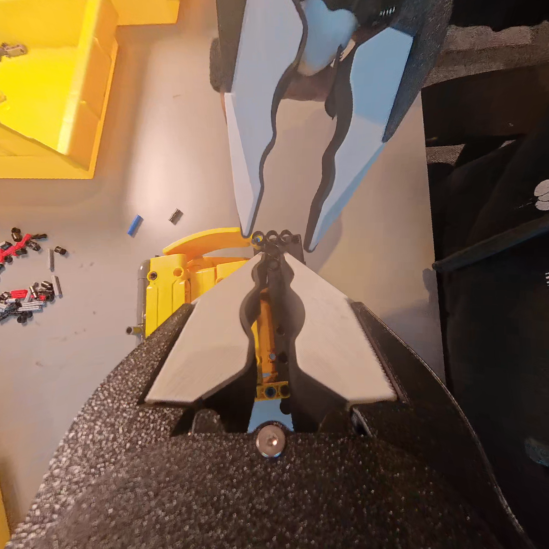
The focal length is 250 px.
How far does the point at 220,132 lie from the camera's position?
0.296 meters

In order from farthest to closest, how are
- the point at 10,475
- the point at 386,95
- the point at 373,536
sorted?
the point at 10,475, the point at 386,95, the point at 373,536

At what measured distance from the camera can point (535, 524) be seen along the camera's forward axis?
14.6cm

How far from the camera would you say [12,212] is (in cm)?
30.5

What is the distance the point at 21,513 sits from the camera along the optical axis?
23.8 centimetres

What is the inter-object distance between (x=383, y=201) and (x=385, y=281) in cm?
8.4

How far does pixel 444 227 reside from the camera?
249mm

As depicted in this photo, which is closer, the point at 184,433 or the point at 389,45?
the point at 184,433

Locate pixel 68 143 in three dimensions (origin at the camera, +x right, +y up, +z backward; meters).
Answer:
(-0.198, 0.125, -0.250)

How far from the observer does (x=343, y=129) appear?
4.90 inches

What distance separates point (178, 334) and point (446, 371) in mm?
244

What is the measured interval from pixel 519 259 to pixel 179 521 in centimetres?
21.2

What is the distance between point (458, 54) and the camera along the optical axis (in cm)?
107.3

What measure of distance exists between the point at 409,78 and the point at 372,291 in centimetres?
16.9

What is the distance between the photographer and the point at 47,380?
26.1 centimetres

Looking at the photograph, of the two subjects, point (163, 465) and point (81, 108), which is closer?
point (163, 465)

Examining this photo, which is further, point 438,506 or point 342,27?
point 342,27

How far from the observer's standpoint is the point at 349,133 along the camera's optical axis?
120mm

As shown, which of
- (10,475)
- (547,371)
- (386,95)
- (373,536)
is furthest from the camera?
(10,475)

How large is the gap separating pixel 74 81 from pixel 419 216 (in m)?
0.373

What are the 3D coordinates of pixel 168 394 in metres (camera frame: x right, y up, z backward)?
(-0.027, -0.031, -0.064)

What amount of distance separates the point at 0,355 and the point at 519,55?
1803mm

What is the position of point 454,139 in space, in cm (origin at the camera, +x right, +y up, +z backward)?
(23.8, 17.7, -33.4)
